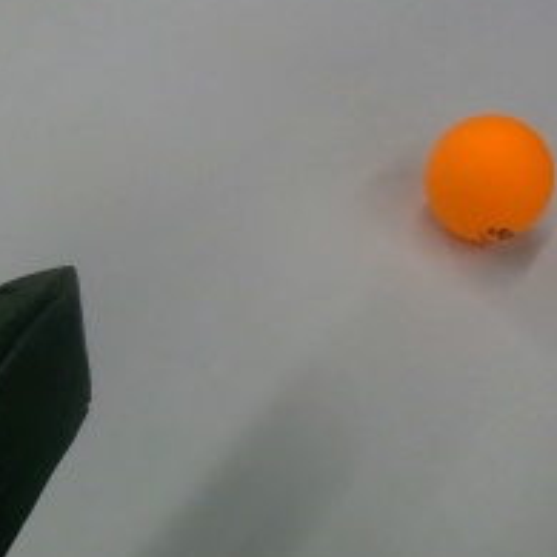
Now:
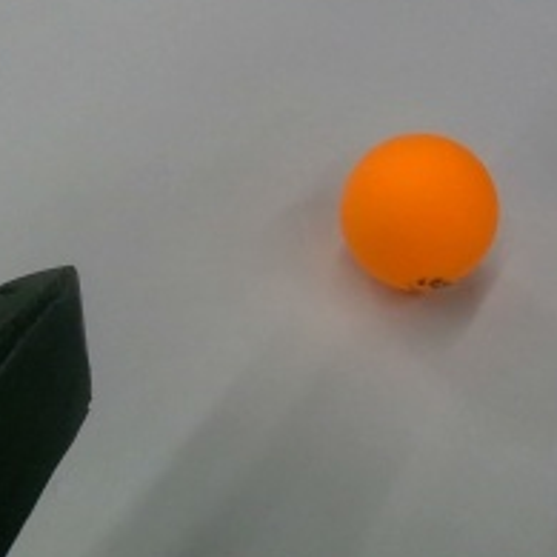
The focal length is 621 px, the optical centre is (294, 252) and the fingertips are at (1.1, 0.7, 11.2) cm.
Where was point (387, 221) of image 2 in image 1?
[466, 180]
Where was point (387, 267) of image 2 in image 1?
[462, 219]
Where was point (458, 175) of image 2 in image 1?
[524, 149]
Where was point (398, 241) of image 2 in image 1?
[474, 197]
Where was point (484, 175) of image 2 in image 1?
[545, 150]
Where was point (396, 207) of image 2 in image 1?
[474, 169]
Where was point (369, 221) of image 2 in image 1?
[449, 182]
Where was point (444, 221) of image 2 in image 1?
[513, 181]
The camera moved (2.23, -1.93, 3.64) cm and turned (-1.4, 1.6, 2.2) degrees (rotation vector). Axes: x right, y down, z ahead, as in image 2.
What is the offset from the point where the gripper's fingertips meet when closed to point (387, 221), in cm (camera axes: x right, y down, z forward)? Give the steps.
Match in image 1: (466, 180)
Lens distortion: small
With the camera's turn undone = (466, 180) rotated by (1.4, -1.6, -2.2) degrees = (445, 159)
Parallax in y = 159 − 221 = -62 px
Pixels from centre = 159 − 252 = -93 px
Depth = (focal length × move down − pixels from centre × move ahead) / parallax = (621 × (-1.93) − (-93) × 3.64) / (-62) = (-1198.53 − (-338.52)) / (-62) = -860.01 / (-62) = 13.9 cm
Right of the camera = (x − centre x) × depth / focal length = (387 − 294) × 13.9 / 621 = 2.1 cm
Down from the camera = (y − centre y) × depth / focal length = (221 − 252) × 13.9 / 621 = -0.7 cm
From the fingertips = (right, down, depth) − fingertips = (2.1, -0.7, 13.9) − (1.1, 0.7, 11.2) = (1.0, -1.4, 2.7) cm
Is that point where the fingertips would close? no
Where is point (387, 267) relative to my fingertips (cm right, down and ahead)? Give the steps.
Match in image 1: (462, 219)
Lens distortion: small
With the camera's turn undone = (462, 219) rotated by (1.4, -1.6, -2.2) degrees = (442, 198)
Parallax in y = 198 − 267 = -69 px
Pixels from centre = 198 − 252 = -54 px
Depth = (focal length × move down − pixels from centre × move ahead) / parallax = (621 × (-1.93) − (-54) × 3.64) / (-69) = (-1198.53 − (-196.56)) / (-69) = -1001.97 / (-69) = 14.5 cm
Right of the camera = (x − centre x) × depth / focal length = (387 − 294) × 14.5 / 621 = 2.2 cm
Down from the camera = (y − centre y) × depth / focal length = (267 − 252) × 14.5 / 621 = 0.4 cm
From the fingertips = (right, down, depth) − fingertips = (2.2, 0.4, 14.5) − (1.1, 0.7, 11.2) = (1.1, -0.3, 3.3) cm
Is that point where the fingertips would close? no
